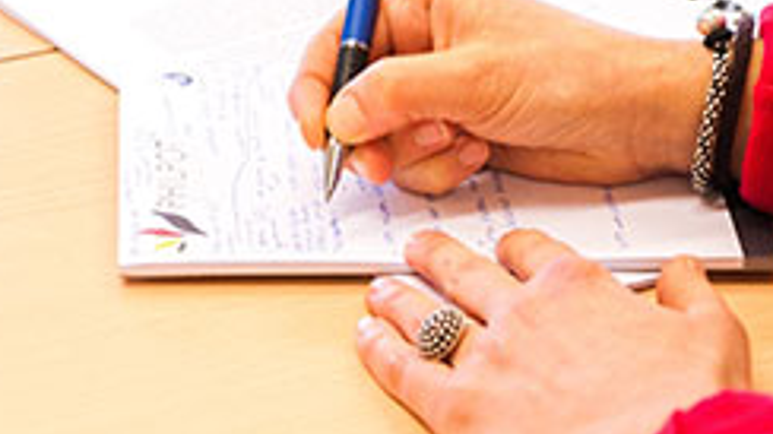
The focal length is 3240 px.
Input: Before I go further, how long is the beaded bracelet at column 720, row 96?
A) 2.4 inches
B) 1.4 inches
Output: A
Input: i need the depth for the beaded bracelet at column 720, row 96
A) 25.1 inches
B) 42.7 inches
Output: B
